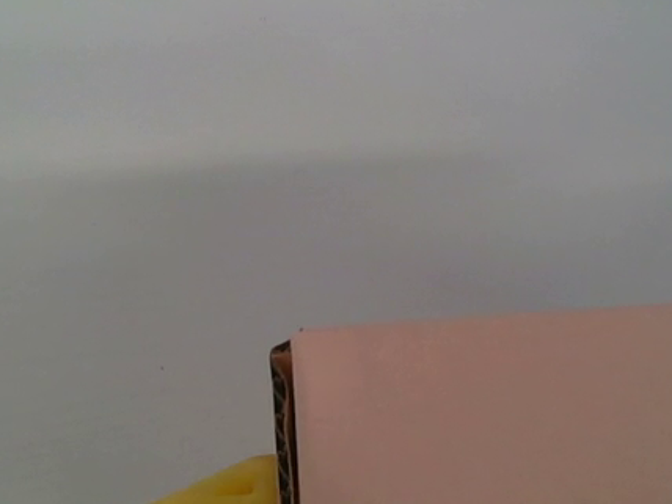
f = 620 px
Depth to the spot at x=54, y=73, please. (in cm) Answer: The depth is 27.6 centimeters.
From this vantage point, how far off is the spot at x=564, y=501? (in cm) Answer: 6.2 centimeters.
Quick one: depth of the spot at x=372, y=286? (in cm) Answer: Looks like 28.0 centimeters.
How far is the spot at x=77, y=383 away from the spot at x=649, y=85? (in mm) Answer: The distance is about 451 millimeters.
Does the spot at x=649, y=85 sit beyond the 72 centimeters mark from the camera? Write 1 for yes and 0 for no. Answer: 0
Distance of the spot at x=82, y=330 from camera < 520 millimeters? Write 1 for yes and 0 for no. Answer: 1
